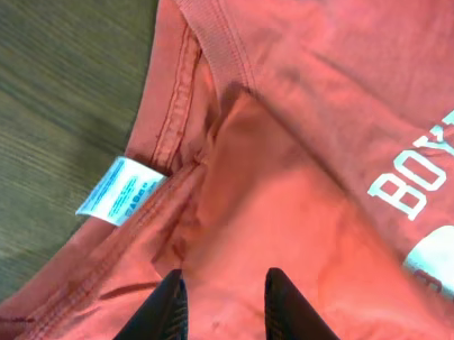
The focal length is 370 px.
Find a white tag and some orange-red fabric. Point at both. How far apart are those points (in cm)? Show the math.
White tag: pixel (129, 182), depth ≈ 18.8 cm
Orange-red fabric: pixel (324, 56), depth ≈ 21.3 cm
Gap across the image ≈ 12.9 cm
Depth gap = 21.3 - 18.8 = 2.5 cm
Total distance = √(gap across the image² + depth gap²) = √(12.9² + 2.5²) = 13.1 cm
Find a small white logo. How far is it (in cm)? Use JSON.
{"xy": [436, 257], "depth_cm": 24.7}
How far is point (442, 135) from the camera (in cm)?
24.0
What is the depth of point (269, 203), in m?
0.192
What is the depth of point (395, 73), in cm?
22.6
